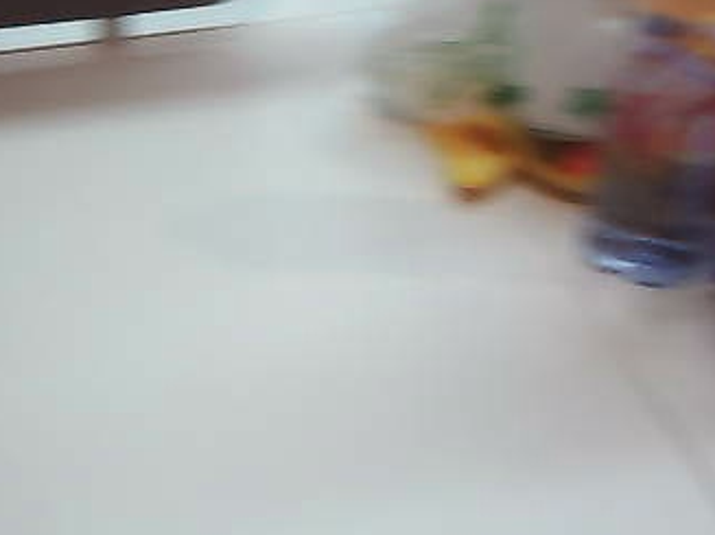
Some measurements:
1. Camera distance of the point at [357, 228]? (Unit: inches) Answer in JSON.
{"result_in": 19.5}
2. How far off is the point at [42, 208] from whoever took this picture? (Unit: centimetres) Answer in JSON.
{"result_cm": 50.7}
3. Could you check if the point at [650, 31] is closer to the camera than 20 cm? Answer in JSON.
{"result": false}
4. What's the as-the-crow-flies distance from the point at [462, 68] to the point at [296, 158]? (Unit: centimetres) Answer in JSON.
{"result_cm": 10.0}
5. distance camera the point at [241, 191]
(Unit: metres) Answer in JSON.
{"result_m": 0.523}
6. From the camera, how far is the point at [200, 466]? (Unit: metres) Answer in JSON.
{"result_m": 0.369}
